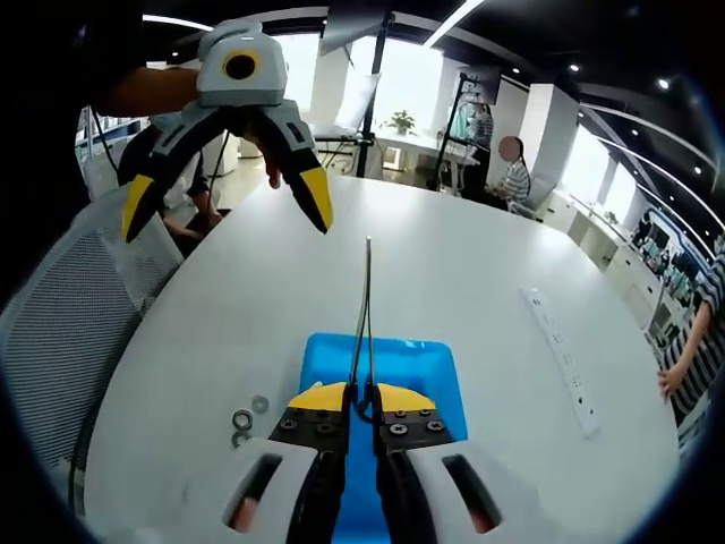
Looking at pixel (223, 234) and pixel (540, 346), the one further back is pixel (223, 234).
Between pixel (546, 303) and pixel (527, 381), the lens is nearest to pixel (527, 381).
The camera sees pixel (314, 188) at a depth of 158 millimetres.
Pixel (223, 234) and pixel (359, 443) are 382 millimetres apart.
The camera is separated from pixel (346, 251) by 376 millimetres.
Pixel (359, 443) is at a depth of 163 millimetres.
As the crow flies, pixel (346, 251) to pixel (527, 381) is 324 millimetres.
